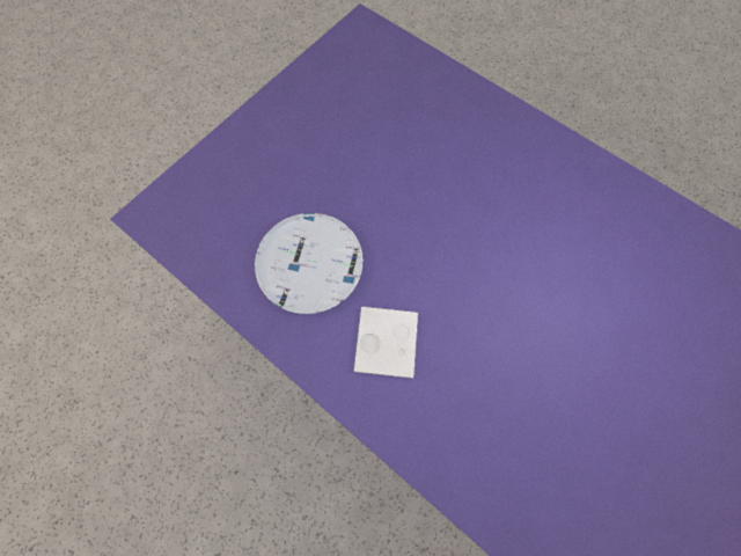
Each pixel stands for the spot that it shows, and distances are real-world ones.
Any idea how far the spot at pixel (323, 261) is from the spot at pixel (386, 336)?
23.1 cm
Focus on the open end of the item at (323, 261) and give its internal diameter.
24.3 cm
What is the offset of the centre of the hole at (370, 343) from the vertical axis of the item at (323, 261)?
23.7 cm
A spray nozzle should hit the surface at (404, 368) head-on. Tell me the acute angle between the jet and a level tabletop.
90 deg
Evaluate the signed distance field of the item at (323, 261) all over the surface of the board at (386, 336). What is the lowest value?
3.9 cm
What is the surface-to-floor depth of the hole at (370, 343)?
1.0 cm
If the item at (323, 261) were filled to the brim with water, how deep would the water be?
1.5 cm
